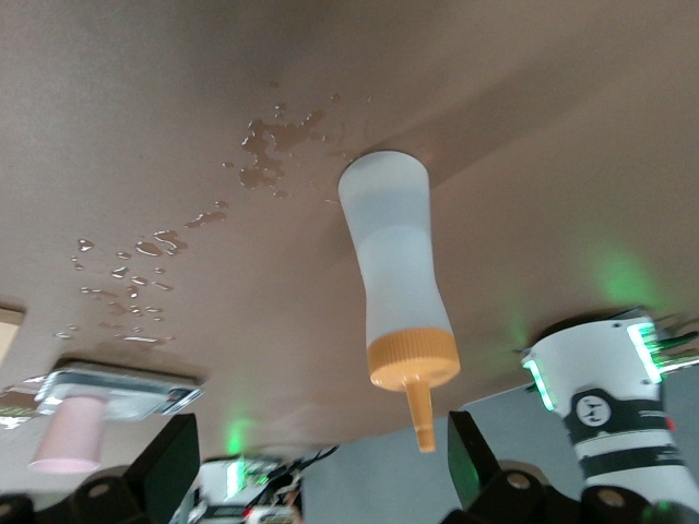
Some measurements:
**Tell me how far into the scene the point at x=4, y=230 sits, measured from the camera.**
34.5 centimeters

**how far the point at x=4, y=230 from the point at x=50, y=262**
4.9 centimeters

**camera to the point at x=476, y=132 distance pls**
30.1 centimeters

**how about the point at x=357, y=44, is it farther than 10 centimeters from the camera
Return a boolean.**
true

